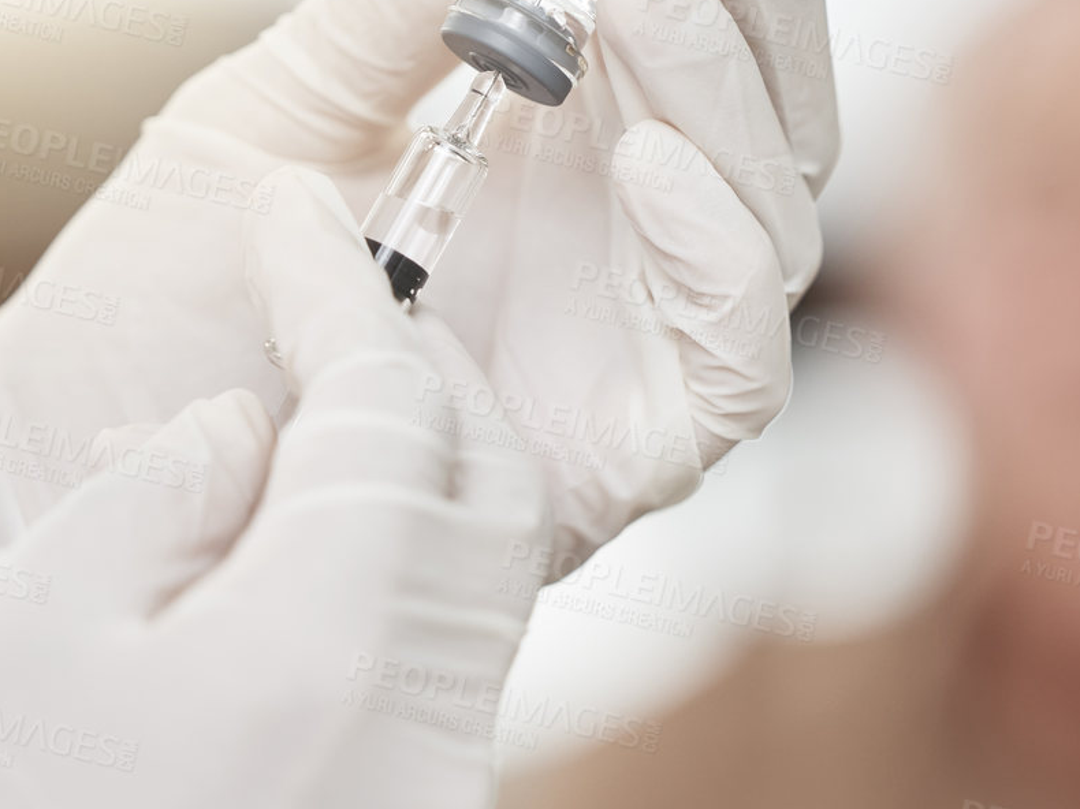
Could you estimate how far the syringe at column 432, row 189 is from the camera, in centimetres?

20.2 centimetres

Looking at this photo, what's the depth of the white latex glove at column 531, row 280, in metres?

0.226 metres

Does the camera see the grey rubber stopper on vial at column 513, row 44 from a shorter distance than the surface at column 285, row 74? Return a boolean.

True

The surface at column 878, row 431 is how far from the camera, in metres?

0.310 metres

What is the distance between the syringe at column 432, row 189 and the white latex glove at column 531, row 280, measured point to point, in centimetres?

3.0 centimetres

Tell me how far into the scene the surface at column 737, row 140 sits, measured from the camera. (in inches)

8.2 inches

